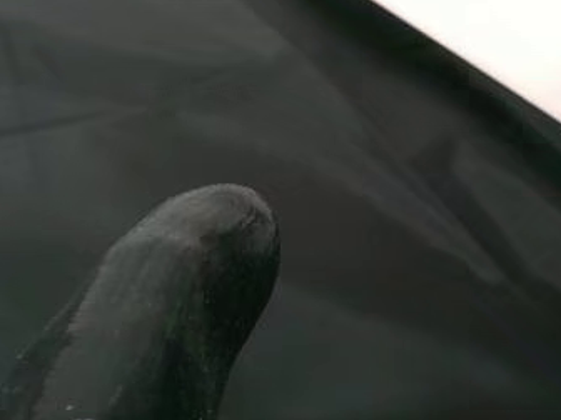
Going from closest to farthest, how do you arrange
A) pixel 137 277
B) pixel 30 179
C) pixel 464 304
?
pixel 137 277, pixel 464 304, pixel 30 179

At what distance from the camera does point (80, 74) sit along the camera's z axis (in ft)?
1.014

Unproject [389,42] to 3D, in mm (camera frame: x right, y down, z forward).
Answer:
(53, -82, 322)

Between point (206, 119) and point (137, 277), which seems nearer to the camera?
point (137, 277)

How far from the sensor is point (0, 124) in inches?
10.87

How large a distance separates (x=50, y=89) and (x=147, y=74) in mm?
40

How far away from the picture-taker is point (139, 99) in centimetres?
28.9

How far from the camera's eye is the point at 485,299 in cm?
18.5

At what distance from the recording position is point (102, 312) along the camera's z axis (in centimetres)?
6.7

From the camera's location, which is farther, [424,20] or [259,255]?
[424,20]

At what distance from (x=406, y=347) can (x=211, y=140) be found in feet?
0.401

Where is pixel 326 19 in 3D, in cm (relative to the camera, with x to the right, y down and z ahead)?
(2.4, -10.1, 35.1)

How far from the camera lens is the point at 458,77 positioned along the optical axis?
28.2 centimetres

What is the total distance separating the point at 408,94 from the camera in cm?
28.0

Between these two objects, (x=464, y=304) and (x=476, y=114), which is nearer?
(x=464, y=304)

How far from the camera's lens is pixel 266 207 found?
9.9cm

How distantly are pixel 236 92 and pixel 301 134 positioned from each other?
45mm

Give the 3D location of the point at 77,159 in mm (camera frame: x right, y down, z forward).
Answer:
(-72, -19, 253)

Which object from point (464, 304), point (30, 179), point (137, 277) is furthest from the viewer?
point (30, 179)

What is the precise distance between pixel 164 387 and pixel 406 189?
0.175m

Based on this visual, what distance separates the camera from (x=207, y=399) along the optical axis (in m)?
0.074

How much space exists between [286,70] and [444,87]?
7.2cm

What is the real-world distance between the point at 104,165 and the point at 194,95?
2.26 inches
